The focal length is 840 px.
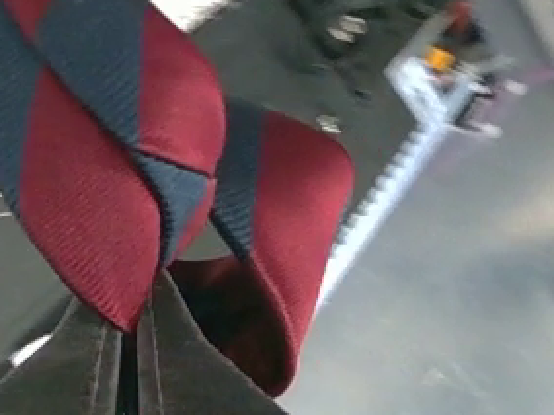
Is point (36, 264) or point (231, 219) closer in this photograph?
point (231, 219)

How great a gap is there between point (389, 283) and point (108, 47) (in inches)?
12.13

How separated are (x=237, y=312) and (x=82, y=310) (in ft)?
0.083

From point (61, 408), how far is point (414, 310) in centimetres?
35.0

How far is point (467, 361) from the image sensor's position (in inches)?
17.37

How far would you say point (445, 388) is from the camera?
42.4 cm

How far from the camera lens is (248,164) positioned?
136 mm

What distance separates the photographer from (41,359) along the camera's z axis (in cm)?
9.8

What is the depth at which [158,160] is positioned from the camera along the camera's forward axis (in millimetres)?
117

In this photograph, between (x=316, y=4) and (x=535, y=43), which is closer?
(x=316, y=4)

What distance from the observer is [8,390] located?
0.293 feet

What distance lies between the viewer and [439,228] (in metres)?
0.453

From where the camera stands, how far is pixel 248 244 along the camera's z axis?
0.421 feet

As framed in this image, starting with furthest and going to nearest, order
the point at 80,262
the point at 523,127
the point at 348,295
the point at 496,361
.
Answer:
the point at 523,127 → the point at 496,361 → the point at 348,295 → the point at 80,262

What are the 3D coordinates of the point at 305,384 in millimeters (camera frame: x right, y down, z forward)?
(10, 74, 359)

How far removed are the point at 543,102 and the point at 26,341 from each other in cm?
40.1

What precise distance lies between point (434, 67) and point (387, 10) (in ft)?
0.181

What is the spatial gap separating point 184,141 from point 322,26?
1.010ft

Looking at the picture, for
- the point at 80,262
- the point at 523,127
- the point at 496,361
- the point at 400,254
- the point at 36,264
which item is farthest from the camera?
the point at 523,127

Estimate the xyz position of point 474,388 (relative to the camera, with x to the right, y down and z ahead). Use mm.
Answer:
(96, 90, 440)

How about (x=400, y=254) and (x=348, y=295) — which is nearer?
(x=348, y=295)

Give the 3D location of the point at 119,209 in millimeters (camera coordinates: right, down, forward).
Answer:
(-22, 0, 114)

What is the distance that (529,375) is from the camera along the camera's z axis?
47.6 centimetres
